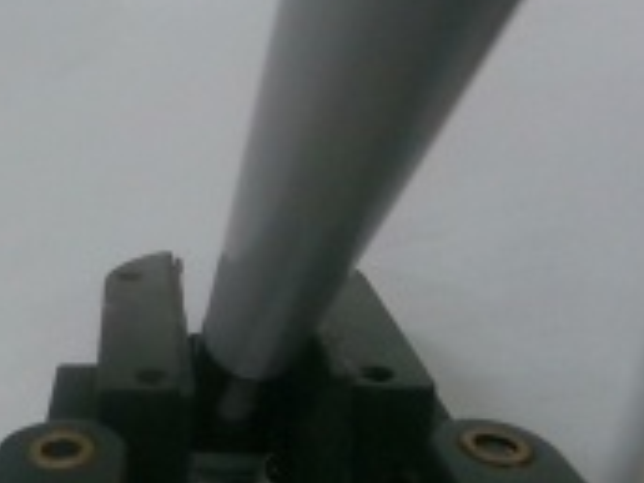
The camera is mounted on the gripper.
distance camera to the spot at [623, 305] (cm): 11
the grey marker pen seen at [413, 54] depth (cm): 5
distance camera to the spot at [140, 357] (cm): 8
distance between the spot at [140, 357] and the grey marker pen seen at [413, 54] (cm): 5
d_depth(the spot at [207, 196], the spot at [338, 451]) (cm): 6
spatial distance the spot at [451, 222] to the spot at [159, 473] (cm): 6
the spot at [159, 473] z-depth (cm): 8
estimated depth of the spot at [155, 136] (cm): 14
